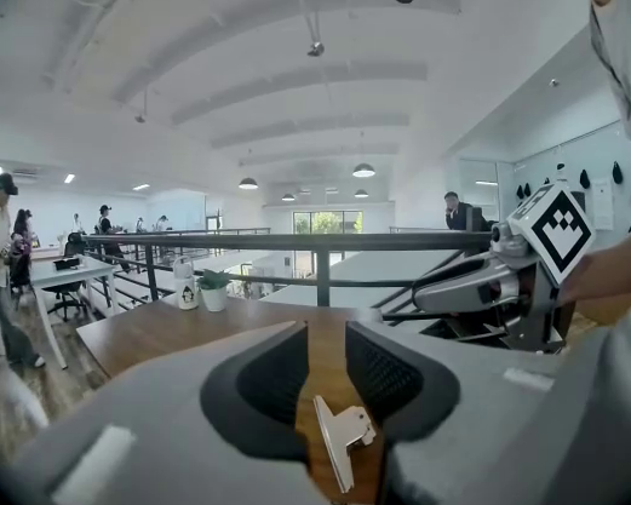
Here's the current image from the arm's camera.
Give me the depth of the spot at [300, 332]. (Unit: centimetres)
10.4
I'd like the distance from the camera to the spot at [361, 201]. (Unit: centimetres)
520.1
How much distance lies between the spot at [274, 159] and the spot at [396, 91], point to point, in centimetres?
349.1
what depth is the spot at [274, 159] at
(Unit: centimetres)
465.5
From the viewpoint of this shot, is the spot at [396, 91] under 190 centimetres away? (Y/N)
N
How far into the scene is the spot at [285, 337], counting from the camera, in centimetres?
9.4
